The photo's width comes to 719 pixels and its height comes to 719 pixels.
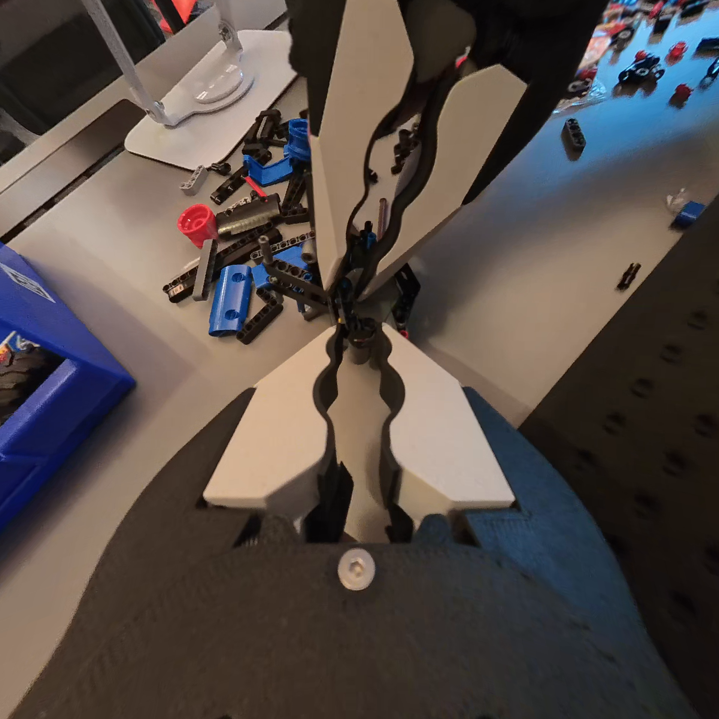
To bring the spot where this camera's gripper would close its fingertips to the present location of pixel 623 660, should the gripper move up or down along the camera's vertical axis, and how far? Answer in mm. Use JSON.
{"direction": "down", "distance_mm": 58}

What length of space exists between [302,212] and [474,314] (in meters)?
0.160

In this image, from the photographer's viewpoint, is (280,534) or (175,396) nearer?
(280,534)

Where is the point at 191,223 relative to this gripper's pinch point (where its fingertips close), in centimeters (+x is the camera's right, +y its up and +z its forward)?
(-14.2, 9.9, 10.4)

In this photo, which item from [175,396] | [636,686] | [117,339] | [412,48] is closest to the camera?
[636,686]

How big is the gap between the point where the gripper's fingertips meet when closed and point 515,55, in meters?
0.112

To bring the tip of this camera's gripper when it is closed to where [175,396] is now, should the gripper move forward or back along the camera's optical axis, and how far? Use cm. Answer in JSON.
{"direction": "forward", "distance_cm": 5.9}

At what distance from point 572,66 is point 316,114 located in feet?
0.289

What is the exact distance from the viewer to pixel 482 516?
0.060m

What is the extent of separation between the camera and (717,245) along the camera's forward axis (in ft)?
0.492

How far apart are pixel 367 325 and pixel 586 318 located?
127mm

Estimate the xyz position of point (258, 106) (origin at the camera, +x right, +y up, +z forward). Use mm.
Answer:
(-106, 267, 318)

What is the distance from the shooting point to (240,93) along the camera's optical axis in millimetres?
325

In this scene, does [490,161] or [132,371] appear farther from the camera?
[132,371]

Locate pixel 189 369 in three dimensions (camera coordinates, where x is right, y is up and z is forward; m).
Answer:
(-0.122, -0.007, 0.217)

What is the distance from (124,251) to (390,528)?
32.9 cm

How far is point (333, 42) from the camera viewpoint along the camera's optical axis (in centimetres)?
9.4

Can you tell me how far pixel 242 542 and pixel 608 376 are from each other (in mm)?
164

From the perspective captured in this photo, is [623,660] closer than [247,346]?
Yes

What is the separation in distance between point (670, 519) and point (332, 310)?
16.4 centimetres

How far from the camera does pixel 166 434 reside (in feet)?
0.659

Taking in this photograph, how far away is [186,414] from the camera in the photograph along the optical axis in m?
0.203

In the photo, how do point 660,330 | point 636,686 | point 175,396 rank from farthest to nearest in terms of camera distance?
point 175,396
point 660,330
point 636,686

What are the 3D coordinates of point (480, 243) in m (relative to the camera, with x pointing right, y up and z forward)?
(0.081, 0.078, 0.202)

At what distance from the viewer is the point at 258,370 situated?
8.02 inches

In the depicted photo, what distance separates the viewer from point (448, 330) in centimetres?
18.5

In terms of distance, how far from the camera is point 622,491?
0.122 metres
